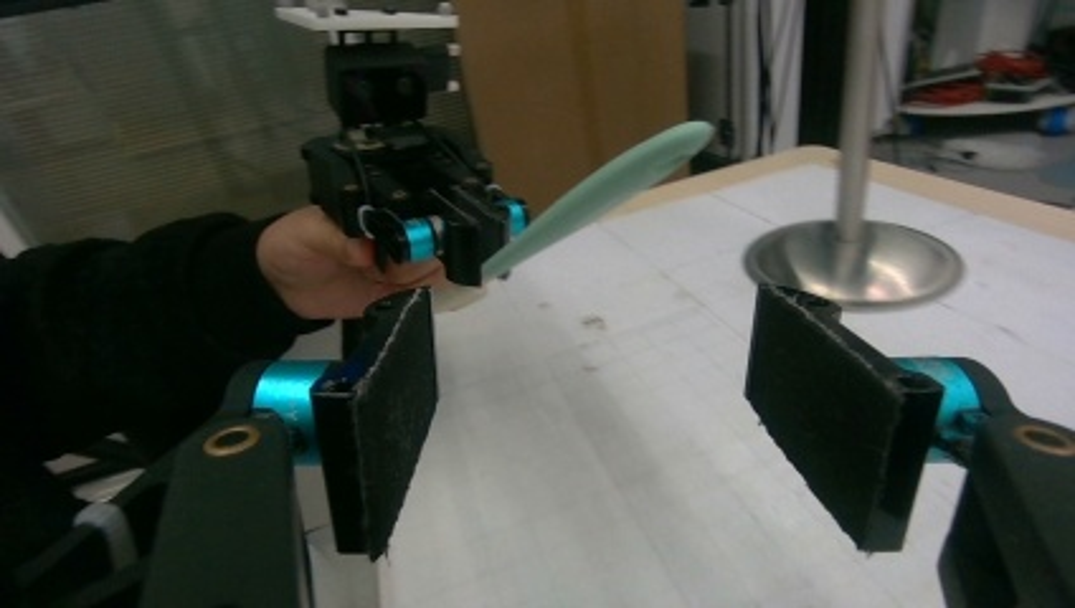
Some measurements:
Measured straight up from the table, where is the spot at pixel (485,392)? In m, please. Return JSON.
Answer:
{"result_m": 0.000}
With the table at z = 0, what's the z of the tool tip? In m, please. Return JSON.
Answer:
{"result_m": 0.158}
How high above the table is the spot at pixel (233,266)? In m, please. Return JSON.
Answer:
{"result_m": 0.120}
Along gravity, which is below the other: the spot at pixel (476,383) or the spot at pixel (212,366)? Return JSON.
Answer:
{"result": "spot at pixel (476,383)"}
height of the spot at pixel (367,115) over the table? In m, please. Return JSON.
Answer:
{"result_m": 0.186}
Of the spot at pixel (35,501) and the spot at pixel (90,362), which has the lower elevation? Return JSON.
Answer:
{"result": "spot at pixel (35,501)"}
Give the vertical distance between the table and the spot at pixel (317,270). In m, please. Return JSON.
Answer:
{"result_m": 0.117}
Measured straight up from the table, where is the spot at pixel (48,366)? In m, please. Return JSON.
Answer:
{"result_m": 0.084}
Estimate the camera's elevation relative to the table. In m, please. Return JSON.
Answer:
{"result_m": 0.219}
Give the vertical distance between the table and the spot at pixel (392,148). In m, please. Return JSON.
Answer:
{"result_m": 0.173}
